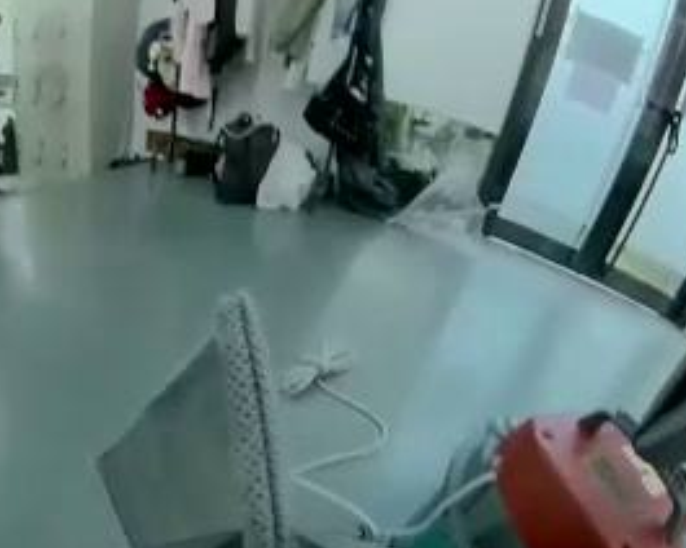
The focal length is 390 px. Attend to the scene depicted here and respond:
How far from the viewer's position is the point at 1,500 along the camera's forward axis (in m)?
0.428

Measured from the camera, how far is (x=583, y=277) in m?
2.694

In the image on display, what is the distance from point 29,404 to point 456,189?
235.1 cm

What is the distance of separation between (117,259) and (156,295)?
28.4 cm

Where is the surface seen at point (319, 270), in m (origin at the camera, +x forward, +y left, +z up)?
(1.553, 0.090, 0.017)

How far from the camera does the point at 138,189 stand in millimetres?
1913

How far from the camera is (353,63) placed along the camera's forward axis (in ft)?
6.708

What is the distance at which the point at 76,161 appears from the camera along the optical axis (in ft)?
8.001

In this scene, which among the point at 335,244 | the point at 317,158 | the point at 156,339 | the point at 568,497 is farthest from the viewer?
the point at 317,158

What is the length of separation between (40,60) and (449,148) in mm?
2911

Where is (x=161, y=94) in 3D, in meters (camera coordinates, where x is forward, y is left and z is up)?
(2.180, 1.049, 1.134)

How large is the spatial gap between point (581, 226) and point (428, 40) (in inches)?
61.27

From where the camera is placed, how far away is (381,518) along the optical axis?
0.661 meters

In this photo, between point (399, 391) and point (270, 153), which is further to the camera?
point (270, 153)

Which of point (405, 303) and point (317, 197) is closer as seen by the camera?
point (405, 303)

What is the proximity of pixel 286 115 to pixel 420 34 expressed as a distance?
42.48 inches

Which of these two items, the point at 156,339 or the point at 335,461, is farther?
the point at 156,339

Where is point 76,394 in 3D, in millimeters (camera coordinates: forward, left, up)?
(685, 563, -244)

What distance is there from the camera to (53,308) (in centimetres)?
90.7

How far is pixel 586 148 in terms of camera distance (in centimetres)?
244.9

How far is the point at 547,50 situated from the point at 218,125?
2.140m

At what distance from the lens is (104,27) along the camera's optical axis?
2155 mm

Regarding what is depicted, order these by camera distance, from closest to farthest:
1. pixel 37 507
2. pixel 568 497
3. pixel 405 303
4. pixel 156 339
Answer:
pixel 568 497, pixel 37 507, pixel 156 339, pixel 405 303
